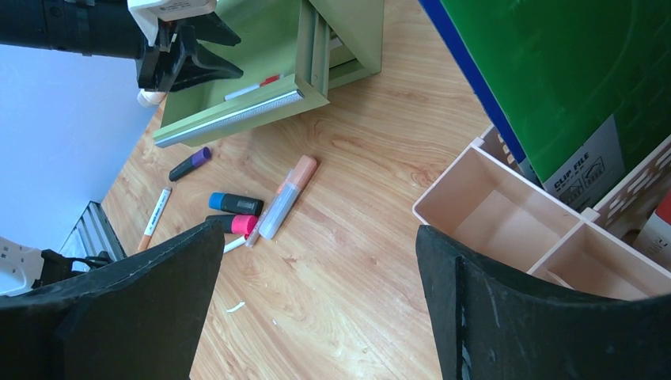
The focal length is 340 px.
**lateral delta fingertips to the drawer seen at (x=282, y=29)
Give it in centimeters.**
About 5.6 centimeters left, I think.

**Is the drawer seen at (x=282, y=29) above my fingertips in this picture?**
Yes.

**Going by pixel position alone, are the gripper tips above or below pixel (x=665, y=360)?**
In the shot, the gripper tips are above pixel (x=665, y=360).

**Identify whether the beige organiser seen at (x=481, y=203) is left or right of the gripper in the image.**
Pretty sure it's right.

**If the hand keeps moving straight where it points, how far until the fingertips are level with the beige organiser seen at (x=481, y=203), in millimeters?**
Roughly 102 millimeters.

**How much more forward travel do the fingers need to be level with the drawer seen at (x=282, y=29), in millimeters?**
334 millimeters forward.

